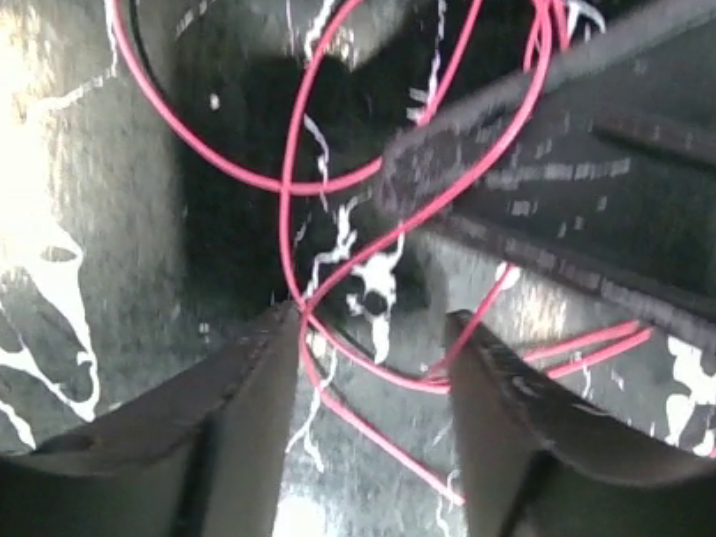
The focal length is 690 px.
Along the viewing direction, how far away is point 310,156?
around 5.5 inches
Along the viewing direction, how far away is point 437,361?
around 6.5 inches
Along the viewing direction, how far away is point 68,55?
around 4.9 inches
Along the viewing direction, how far away is point 633,64?
around 3.6 inches
Along the viewing direction, how far away is point 536,173?
around 3.9 inches
Along the viewing direction, how far away is point 317,166?
around 5.6 inches
Not the pixel distance, the real one: how far is point 715,320 from point 536,173?
around 1.2 inches
